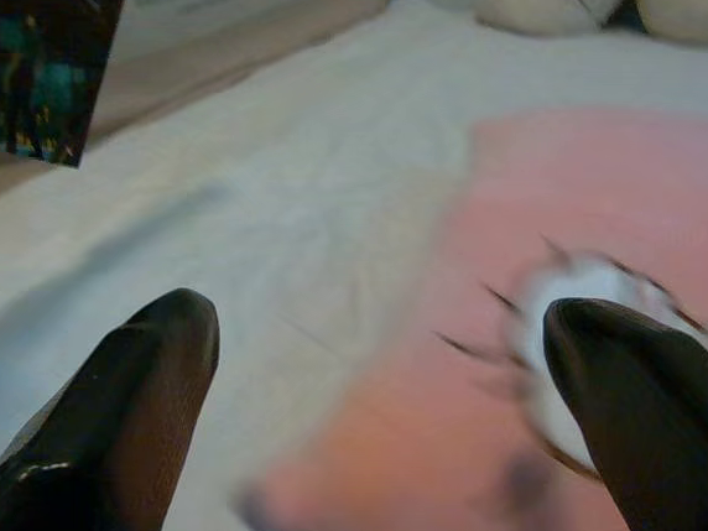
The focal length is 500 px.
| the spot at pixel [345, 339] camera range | 31.6 centimetres |
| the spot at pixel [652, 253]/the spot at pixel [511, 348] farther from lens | the spot at pixel [652, 253] |
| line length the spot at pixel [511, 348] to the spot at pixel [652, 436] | 9.4 centimetres |
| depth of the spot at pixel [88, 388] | 6.4 centimetres |
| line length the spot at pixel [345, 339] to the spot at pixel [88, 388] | 25.5 centimetres |
